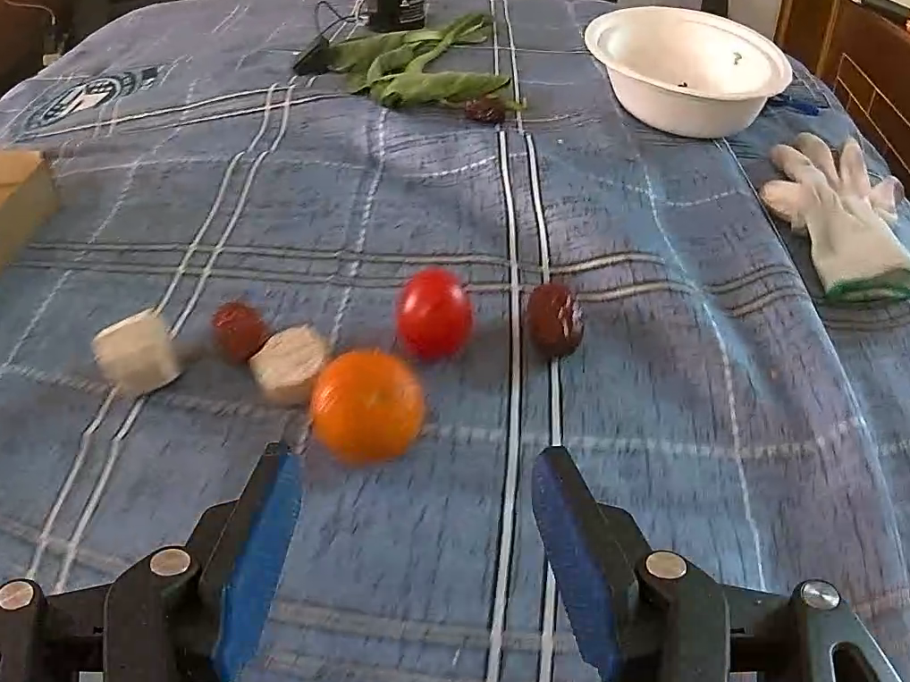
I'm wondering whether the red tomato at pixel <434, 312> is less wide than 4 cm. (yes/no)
yes
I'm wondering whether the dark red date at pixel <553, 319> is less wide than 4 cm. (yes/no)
yes
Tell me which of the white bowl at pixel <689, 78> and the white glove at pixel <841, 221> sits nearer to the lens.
white glove
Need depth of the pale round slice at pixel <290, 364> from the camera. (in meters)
0.185
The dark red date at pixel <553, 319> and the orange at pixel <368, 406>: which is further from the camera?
dark red date
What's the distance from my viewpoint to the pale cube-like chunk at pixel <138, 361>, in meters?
0.178
